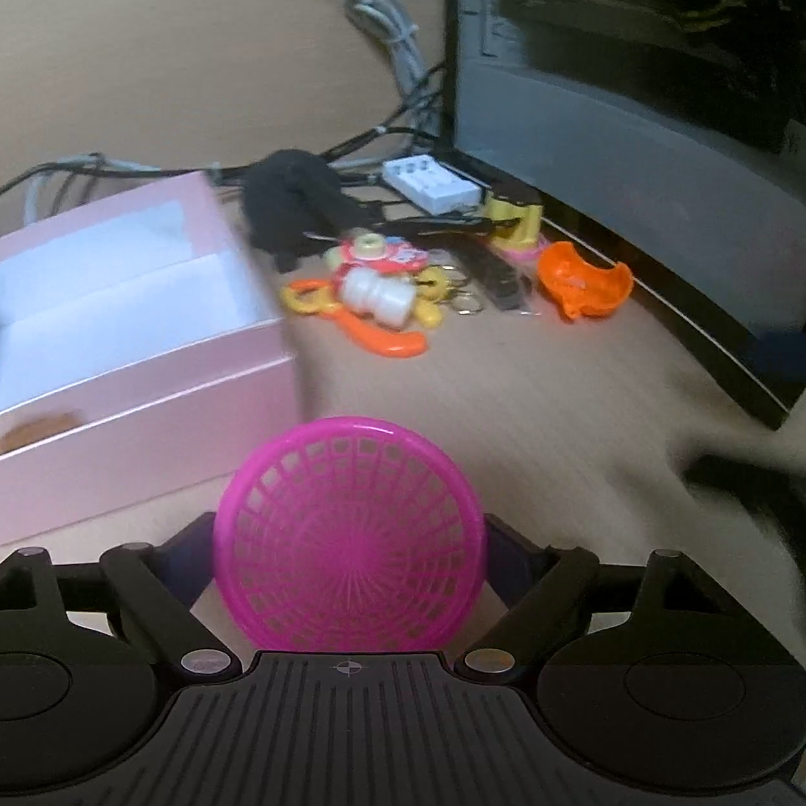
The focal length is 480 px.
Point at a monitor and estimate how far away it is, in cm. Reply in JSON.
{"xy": [654, 109], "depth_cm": 22.4}
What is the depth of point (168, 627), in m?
0.07
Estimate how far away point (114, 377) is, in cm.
15.1
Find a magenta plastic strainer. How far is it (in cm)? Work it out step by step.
Position in the image: (349, 533)
Endpoints: (214, 534), (486, 534)
Size in the image = 486 - 214 = 272 px
Physical size ≈ 7.5 cm
Depth = focal length · physical size / size in the image = 480 · 7.5 / 272 = 13.2 cm
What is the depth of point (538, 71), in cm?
31.4
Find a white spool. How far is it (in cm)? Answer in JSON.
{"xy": [378, 296], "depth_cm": 24.6}
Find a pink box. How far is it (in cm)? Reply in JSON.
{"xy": [101, 444], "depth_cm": 16.2}
